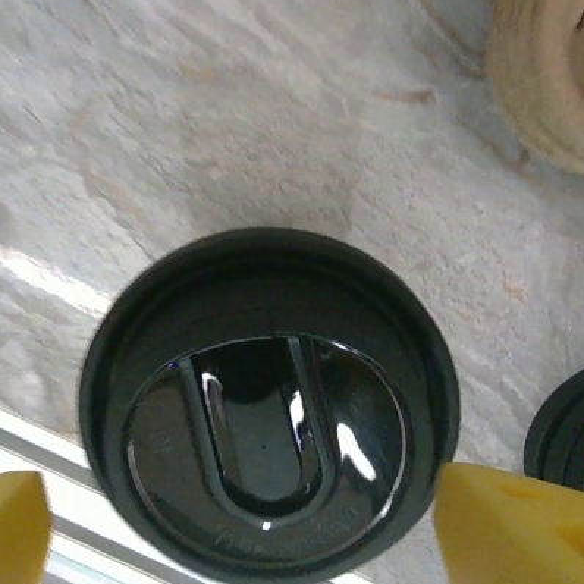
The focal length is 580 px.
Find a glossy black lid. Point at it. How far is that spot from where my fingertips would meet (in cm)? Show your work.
Where the fingertips would meet: pixel (243, 494), depth ≈ 9.3 cm
Glossy black lid: pixel (269, 405), depth ≈ 11.7 cm
Forward = object depth - fingertip depth = 11.7 - 9.3 = 2.4 cm
Right of the fingertips ≈ 0.6 cm
Down from the fingertips ≈ -0.9 cm
Distance = √(forward² + right² + down²) = √(2.4² + 0.6² + (-0.9)²) = 2.6 cm
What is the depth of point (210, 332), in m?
0.112
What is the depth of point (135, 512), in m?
0.127
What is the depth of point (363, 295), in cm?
12.1
